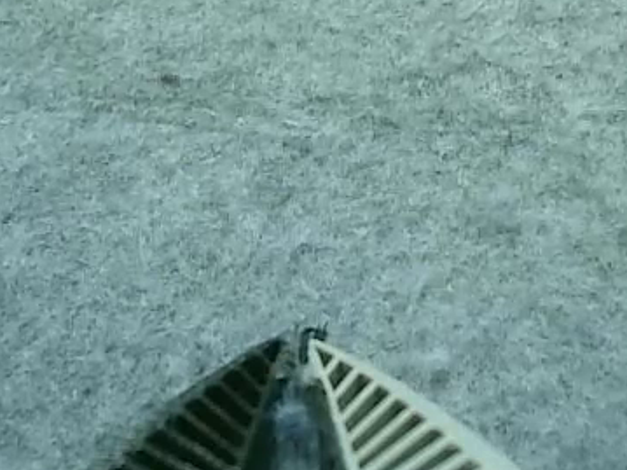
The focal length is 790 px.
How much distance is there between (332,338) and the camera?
182 millimetres

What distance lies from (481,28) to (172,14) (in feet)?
0.304

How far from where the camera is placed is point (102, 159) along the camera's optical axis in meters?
0.220

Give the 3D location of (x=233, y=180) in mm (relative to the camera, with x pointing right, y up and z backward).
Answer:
(-21, 14, -207)

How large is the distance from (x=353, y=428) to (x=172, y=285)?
0.098m

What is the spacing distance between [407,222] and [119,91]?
0.096 meters

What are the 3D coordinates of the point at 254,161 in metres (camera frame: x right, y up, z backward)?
(-0.016, 0.019, -0.208)

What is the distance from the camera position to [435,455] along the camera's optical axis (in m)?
0.100

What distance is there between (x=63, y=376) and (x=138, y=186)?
0.053m

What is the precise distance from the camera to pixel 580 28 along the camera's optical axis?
0.666 feet

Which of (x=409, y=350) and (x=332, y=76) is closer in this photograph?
(x=409, y=350)

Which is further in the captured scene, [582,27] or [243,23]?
[243,23]

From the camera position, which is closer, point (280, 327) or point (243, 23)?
point (280, 327)

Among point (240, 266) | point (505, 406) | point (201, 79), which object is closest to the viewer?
point (505, 406)

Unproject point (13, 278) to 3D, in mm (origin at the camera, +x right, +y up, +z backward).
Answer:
(-78, -11, -209)

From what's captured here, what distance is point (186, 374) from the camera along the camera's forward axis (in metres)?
0.187

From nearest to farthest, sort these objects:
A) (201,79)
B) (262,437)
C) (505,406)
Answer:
(262,437) < (505,406) < (201,79)

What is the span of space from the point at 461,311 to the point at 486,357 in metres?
0.012

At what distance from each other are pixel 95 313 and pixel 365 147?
80 millimetres

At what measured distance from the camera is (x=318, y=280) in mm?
189

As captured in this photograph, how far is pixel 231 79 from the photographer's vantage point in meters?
0.222

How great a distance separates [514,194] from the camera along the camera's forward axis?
0.187 meters

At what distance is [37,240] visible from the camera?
213mm
